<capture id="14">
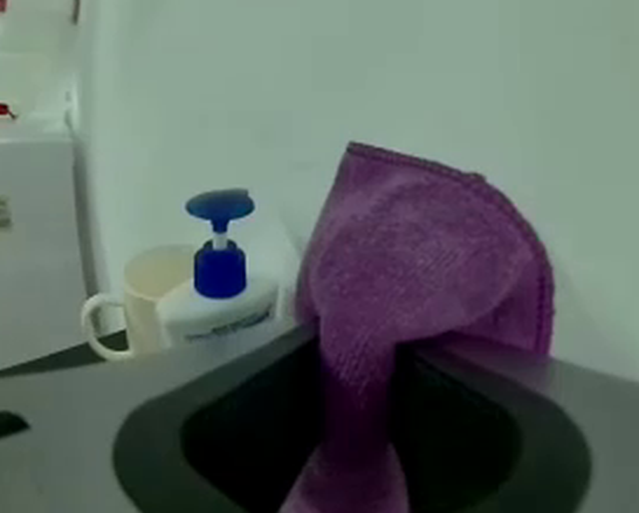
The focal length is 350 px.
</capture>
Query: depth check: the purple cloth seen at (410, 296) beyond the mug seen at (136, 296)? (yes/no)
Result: no
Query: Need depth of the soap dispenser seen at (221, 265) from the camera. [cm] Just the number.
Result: 20.6
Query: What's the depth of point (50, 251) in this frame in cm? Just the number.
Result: 68.6
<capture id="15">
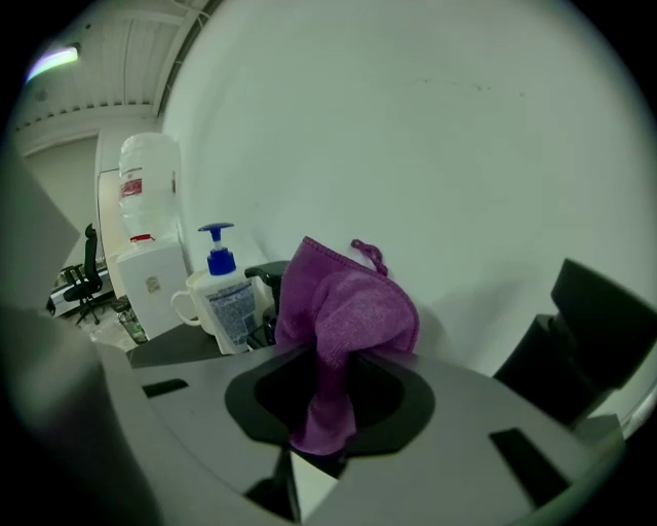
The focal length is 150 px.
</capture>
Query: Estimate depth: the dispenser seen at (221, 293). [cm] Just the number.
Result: 15.3
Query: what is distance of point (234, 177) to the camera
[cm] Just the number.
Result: 18.6
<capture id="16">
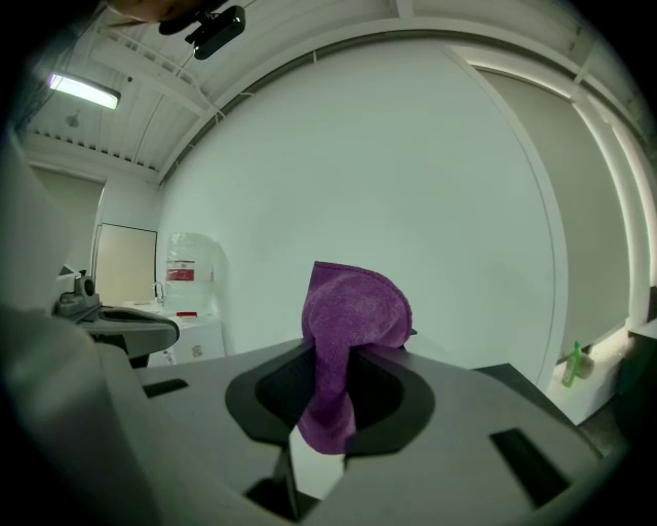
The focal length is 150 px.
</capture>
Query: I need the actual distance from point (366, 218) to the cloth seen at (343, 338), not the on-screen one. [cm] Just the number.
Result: 48.1
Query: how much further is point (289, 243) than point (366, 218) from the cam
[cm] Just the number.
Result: 10.8
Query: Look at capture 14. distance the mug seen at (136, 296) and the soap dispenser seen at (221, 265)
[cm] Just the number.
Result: 8.0
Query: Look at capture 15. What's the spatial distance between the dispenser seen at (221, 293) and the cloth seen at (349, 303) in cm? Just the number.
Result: 15.0
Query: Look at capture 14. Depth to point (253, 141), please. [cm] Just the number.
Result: 23.8
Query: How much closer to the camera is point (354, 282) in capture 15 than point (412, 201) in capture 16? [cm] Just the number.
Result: 35.8
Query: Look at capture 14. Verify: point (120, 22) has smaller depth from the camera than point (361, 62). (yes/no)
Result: no
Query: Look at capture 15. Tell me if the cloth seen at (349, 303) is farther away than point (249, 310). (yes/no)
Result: no
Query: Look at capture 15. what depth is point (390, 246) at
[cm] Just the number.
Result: 10.5
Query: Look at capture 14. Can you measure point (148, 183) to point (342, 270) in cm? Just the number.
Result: 37.4
